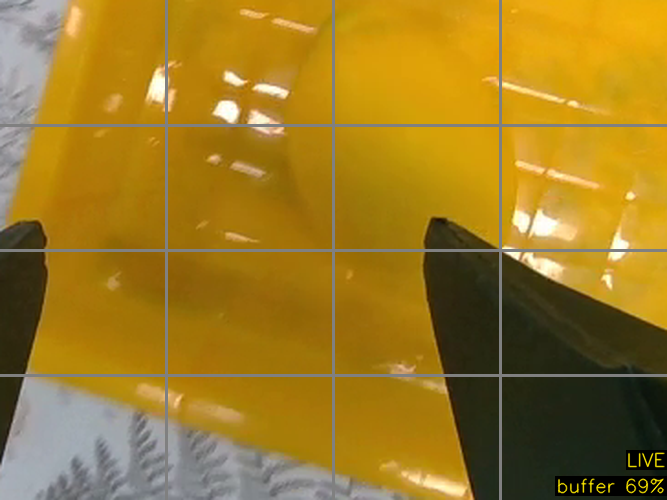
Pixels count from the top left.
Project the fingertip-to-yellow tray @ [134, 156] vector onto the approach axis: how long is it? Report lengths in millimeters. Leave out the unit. 83
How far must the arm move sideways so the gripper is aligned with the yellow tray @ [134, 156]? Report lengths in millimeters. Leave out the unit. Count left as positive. +37
